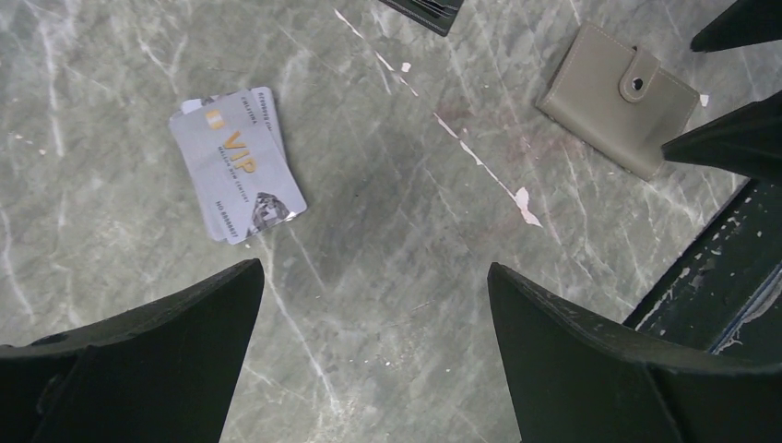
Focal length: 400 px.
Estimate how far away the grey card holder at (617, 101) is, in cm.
29.6
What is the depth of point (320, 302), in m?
0.273
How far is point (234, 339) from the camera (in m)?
0.124
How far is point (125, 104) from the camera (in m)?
0.253
